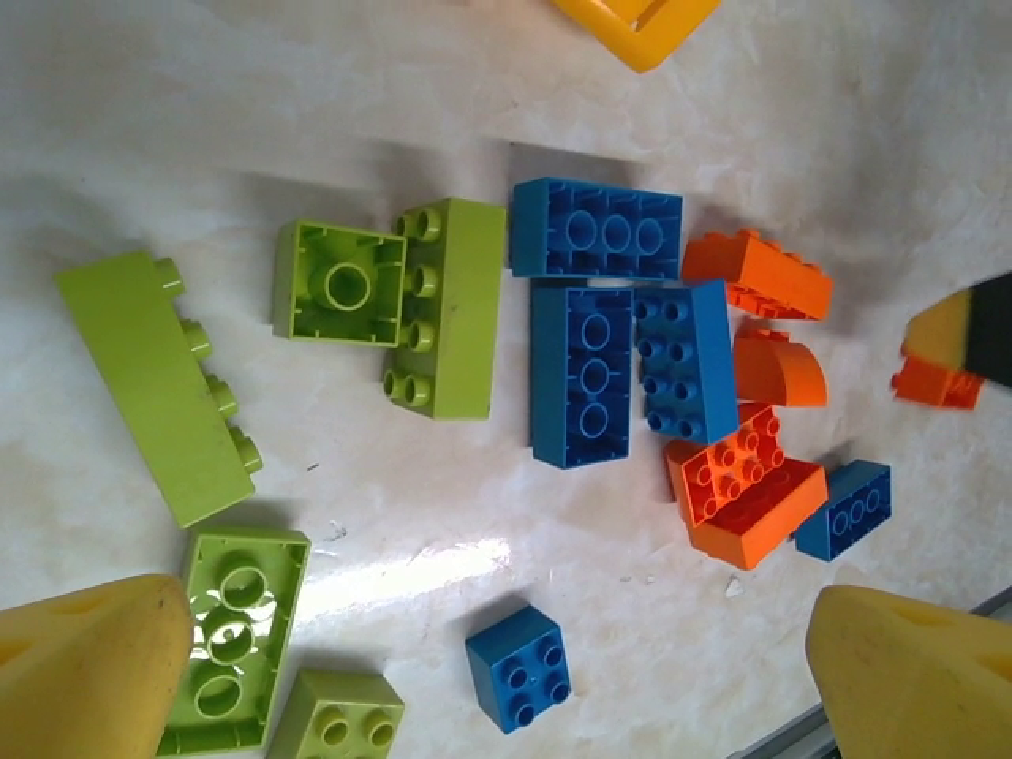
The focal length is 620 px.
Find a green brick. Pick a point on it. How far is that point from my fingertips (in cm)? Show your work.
Where the fingertips would meet: at (500, 611), depth ≈ 9.4 cm
Green brick: at (339, 715), depth ≈ 18.7 cm
Forward = object depth - fingertip depth = 18.7 - 9.4 = 9.3 cm
Right of the fingertips ≈ -4.8 cm
Down from the fingertips ≈ 6.6 cm
Distance = √(forward² + right² + down²) = √(9.3² + (-4.8)² + 6.6²) = 12.4 cm
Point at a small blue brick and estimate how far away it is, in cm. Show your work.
Pixel: (517, 657)
Opposite edges: (496, 624), (544, 710)
Apparent size = √((544 - 496)² + (710 - 624)²) = 98 px
Actual size ≈ 3.6 cm
Depth = focal length · actual size / apparent size = 620 · 3.6 / 98 = 22.8 cm
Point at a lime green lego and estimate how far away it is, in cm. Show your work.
Pixel: (201, 459)
Opposite edges: (108, 260), (230, 505)
Apparent size = √((230 - 108)² + (505 - 260)²) = 274 px
Actual size ≈ 6.3 cm
Depth = focal length · actual size / apparent size = 620 · 6.3 / 274 = 14.3 cm
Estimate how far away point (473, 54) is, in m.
0.207
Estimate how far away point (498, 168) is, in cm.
21.7
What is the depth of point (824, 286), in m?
0.275
